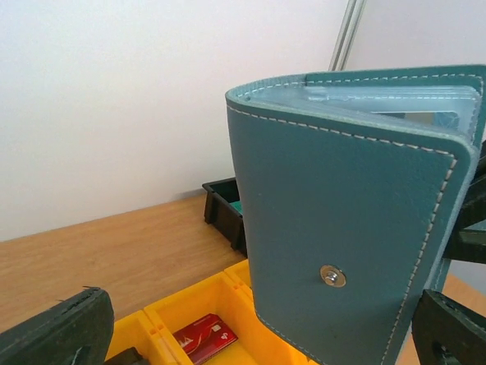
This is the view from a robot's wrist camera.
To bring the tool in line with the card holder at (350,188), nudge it right.
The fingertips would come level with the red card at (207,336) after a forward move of 23 centimetres.
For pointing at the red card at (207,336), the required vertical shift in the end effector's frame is down.
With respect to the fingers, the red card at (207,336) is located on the left.
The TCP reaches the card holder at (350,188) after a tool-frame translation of 2 centimetres right, 4 centimetres up and 1 centimetre forward.
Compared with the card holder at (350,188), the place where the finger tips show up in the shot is lower.
